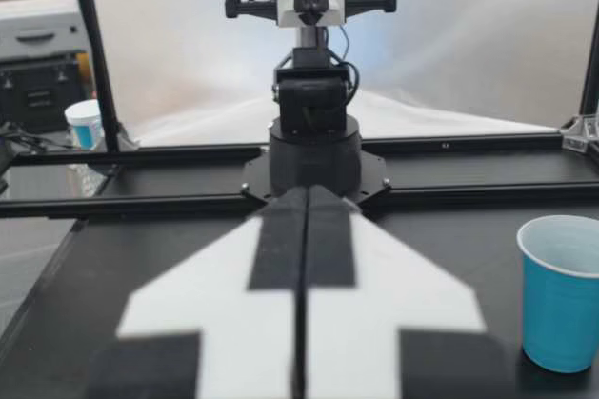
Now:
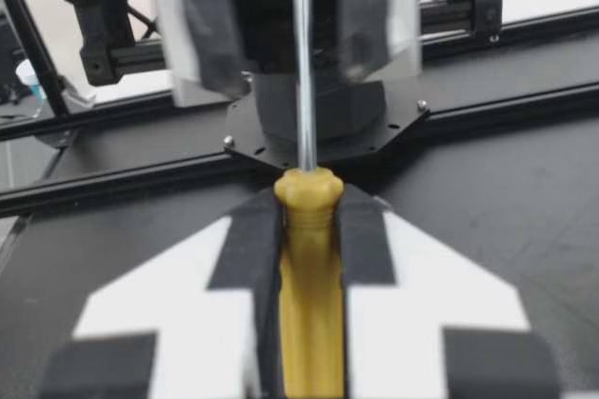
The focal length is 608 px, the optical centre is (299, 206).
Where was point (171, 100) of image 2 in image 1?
[199, 153]
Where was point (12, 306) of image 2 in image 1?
[80, 274]
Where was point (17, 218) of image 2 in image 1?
[76, 220]
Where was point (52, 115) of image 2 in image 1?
[105, 150]
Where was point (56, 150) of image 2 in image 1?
[105, 177]
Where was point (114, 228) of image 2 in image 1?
[154, 234]
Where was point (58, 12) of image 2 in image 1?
[127, 76]
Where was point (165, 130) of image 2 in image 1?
[192, 174]
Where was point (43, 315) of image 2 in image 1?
[104, 282]
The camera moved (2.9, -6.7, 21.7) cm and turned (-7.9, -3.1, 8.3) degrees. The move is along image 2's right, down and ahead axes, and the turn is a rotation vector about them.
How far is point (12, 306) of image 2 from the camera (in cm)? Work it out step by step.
In image 1: (80, 274)
Lens distortion: small
Corrected for the turn = (80, 274) rotated by (7.9, 3.1, -8.3) degrees = (124, 217)
Shift in x = 124 − 12 = 112 px
Pixels from centre = 124 − 299 = -175 px
Depth = (focal length × move right − pixels from centre × move ahead) ÷ shift = (608 × 2.9 − (-175) × 21.7) ÷ 112 = (1763.2 − (-3797.5)) ÷ 112 = 5560.7 ÷ 112 = 49.6 cm
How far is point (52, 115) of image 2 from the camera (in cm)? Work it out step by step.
In image 1: (105, 150)
Lens distortion: small
Corrected for the turn = (105, 150) rotated by (7.9, 3.1, -8.3) degrees = (125, 92)
Shift in x = 125 − 52 = 73 px
Pixels from centre = 125 − 299 = -174 px
Depth = (focal length × move right − pixels from centre × move ahead) ÷ shift = (608 × 2.9 − (-174) × 21.7) ÷ 73 = (1763.2 − (-3775.8)) ÷ 73 = 5539 ÷ 73 = 75.9 cm
